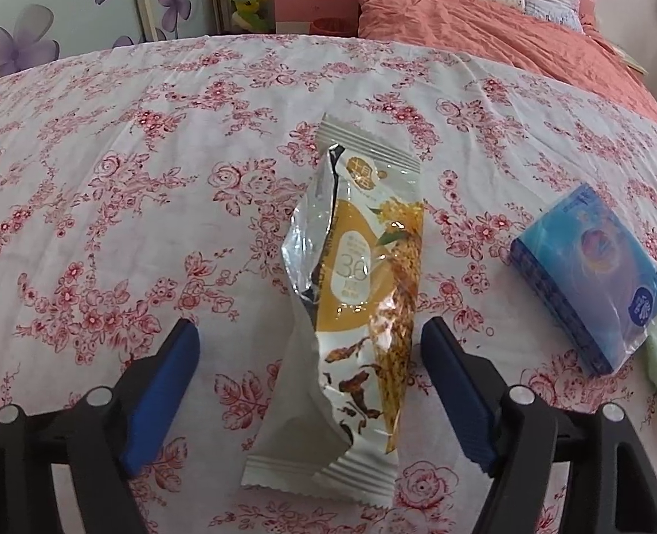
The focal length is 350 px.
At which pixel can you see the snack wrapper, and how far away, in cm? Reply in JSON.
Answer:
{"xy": [354, 323], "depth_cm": 9.8}

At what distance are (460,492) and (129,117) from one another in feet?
0.877

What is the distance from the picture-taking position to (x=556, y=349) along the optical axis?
0.395 ft

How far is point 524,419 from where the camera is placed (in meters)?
0.065

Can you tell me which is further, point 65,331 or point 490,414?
point 65,331

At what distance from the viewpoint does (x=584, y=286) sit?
0.367ft

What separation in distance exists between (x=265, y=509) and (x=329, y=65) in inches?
10.56

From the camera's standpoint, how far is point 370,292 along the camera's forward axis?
0.349ft

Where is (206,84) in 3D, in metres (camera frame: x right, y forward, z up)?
(-0.086, 0.216, 0.129)

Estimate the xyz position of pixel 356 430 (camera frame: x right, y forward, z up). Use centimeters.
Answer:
(0.7, 8.3, -4.2)

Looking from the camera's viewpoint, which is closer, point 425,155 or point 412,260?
point 412,260

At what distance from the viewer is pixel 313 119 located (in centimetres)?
19.1

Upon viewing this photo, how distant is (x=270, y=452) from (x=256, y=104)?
19.1cm

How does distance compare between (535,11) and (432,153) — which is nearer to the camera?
(432,153)

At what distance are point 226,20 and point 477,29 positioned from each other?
58.04 inches

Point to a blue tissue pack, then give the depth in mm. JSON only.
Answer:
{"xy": [595, 278], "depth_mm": 111}

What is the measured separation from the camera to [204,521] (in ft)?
0.278

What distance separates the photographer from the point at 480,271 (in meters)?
0.139

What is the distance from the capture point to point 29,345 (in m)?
0.108

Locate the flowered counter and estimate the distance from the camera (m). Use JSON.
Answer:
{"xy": [84, 208], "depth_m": 0.150}
